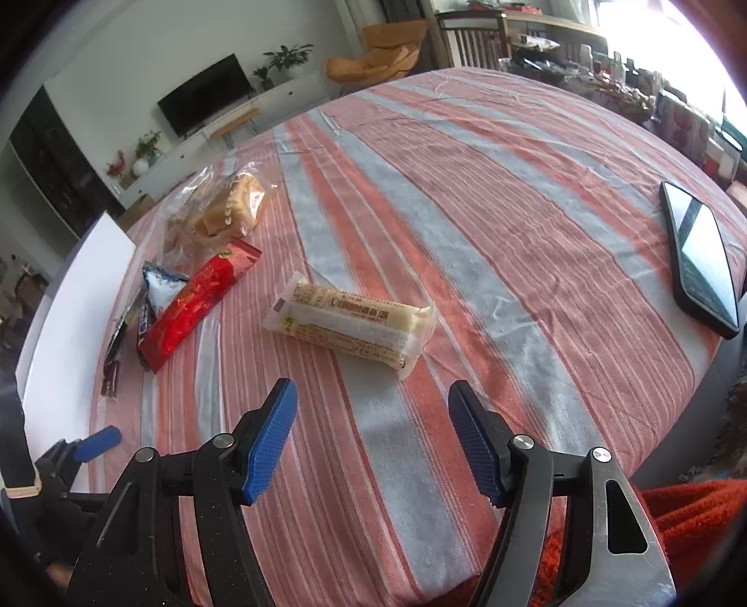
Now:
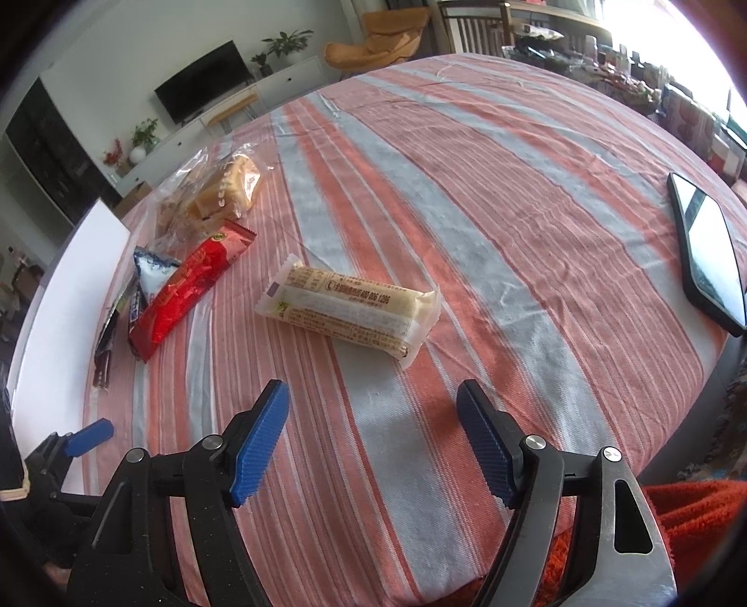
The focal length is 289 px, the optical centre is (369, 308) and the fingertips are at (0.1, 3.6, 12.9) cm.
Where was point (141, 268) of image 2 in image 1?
[150, 282]
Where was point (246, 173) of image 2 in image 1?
[251, 192]
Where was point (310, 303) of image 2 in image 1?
[315, 319]
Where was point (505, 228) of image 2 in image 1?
[498, 244]
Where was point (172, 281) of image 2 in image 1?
[181, 296]
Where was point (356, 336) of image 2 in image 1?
[358, 349]
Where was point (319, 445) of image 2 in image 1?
[324, 450]
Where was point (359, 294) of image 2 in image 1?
[360, 310]
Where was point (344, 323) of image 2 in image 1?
[347, 337]
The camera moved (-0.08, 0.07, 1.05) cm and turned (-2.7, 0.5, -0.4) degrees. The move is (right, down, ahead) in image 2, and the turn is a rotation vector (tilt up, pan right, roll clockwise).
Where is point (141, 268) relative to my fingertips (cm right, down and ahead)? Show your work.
Same point in image 1: (150, 282)
Lens distortion: too large to triangulate
Depth by eye ~ 19.7 cm
Right of the camera ~ -20.4 cm
Down from the camera ~ -3.6 cm
From the fingertips = (right, down, depth) - fingertips = (-20.4, -3.6, 19.7) - (0.1, 3.6, 12.9) = (-20.5, -7.2, 6.8) cm
Between the fingers? no
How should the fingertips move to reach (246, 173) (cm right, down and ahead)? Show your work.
Same point in image 1: (251, 192)
Lens distortion: too large to triangulate
Depth by eye ~ 23.3 cm
Right of the camera ~ -11.6 cm
Down from the camera ~ -12.8 cm
From the fingertips = (right, down, depth) - fingertips = (-11.6, -12.8, 23.3) - (0.1, 3.6, 12.9) = (-11.7, -16.4, 10.4) cm
Between the fingers? no
